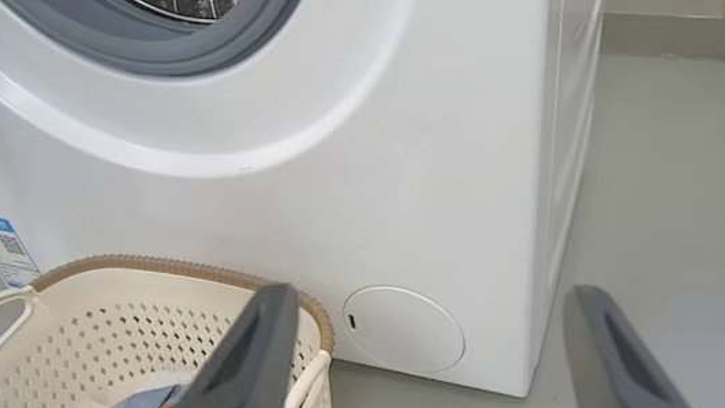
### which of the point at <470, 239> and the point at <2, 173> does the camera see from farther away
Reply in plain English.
In terms of distance to the camera, between the point at <470, 239> and the point at <2, 173> the larger belongs to the point at <2, 173>.

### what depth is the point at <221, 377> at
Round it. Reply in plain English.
The camera sees the point at <221, 377> at a depth of 0.08 meters.

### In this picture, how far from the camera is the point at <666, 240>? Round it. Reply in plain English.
In camera coordinates, the point at <666, 240> has a depth of 0.72 meters.

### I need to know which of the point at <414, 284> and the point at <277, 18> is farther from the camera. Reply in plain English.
Of the pair the point at <414, 284> and the point at <277, 18>, the one farther out is the point at <414, 284>.

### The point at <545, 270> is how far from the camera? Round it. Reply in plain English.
The distance from the camera to the point at <545, 270> comes out to 0.50 meters.

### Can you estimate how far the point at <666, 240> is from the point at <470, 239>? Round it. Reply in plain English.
From the point at <470, 239> to the point at <666, 240> it is 0.36 meters.

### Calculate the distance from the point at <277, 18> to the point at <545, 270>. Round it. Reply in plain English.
The estimated distance from the point at <545, 270> to the point at <277, 18> is 0.26 meters.

